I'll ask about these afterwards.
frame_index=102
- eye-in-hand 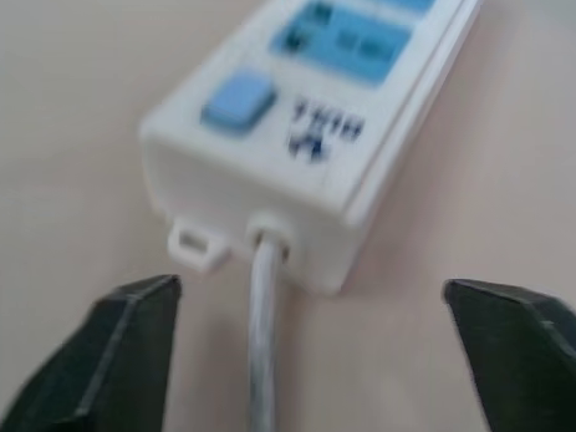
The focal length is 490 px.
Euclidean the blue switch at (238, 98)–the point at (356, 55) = 4.1 cm
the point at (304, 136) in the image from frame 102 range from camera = 12.2 cm
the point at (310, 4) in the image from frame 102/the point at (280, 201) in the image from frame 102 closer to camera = the point at (280, 201) in the image from frame 102
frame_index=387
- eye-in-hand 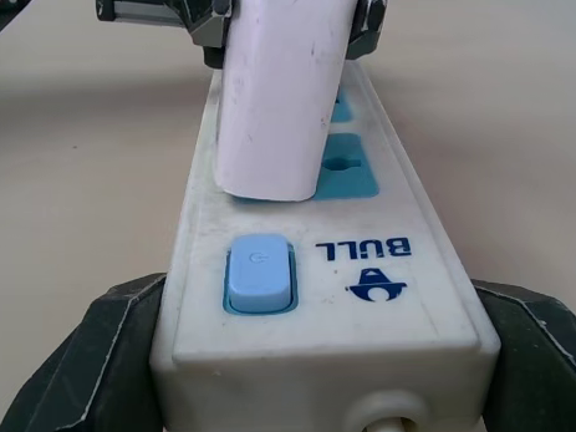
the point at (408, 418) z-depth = 8.3 cm
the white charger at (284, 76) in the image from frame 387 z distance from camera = 9.3 cm
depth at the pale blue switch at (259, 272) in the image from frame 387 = 8.6 cm
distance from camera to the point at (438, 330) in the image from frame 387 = 7.8 cm
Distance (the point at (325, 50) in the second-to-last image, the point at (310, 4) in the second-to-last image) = 2.3 cm
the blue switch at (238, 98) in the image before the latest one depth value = 12.4 cm
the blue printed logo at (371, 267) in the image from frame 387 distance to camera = 9.1 cm
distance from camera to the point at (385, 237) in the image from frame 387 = 9.8 cm
